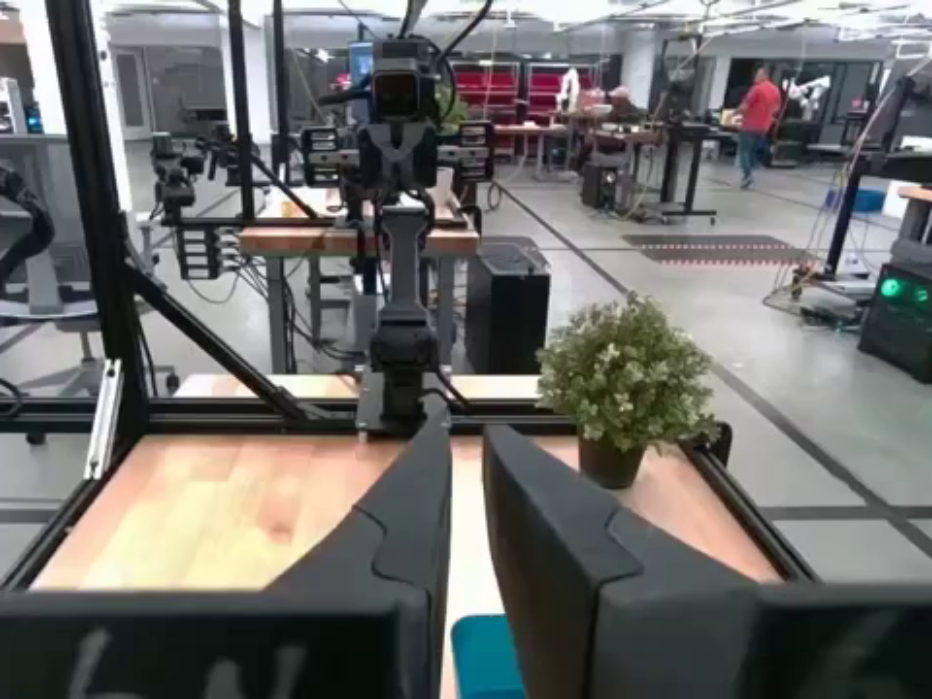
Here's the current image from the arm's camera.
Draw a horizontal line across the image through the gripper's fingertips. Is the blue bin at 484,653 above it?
no

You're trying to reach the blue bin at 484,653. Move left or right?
right

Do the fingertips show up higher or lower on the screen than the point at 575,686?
higher

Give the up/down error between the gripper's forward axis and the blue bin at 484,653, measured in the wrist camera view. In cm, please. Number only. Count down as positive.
32.9

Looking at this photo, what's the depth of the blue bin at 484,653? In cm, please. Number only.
47.9

